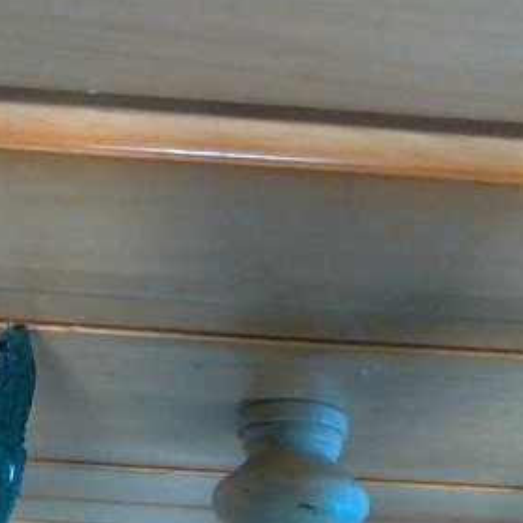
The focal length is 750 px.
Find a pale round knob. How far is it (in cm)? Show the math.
Position in the image: (293, 493)
Opposite edges: (227, 477), (349, 477)
Size in the image = 349 - 227 = 122 px
Physical size ≈ 1.9 cm
Distance = focal length · physical size / size in the image = 750 · 1.9 / 122 = 11.7 cm
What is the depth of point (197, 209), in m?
0.078
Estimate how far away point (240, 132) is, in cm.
7.0
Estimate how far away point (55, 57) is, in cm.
6.5
